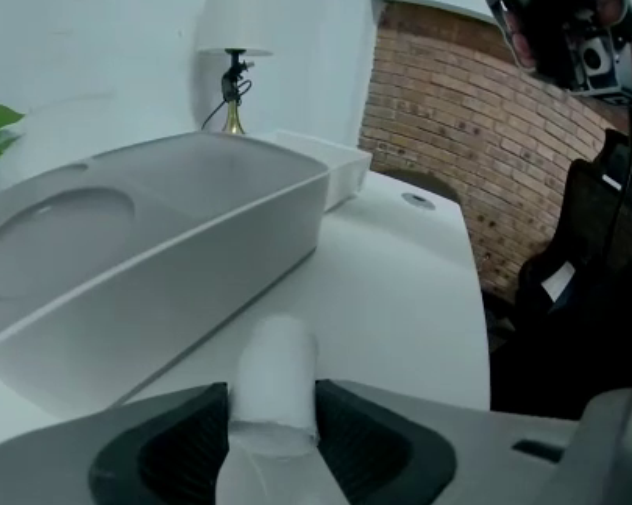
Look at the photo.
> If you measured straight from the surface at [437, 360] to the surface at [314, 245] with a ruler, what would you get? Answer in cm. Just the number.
15.2
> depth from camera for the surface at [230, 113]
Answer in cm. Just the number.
47.4
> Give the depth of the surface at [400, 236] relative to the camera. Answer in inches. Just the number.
12.5
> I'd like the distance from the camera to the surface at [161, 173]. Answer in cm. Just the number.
14.6
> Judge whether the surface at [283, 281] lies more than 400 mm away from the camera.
no
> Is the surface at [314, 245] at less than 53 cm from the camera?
yes
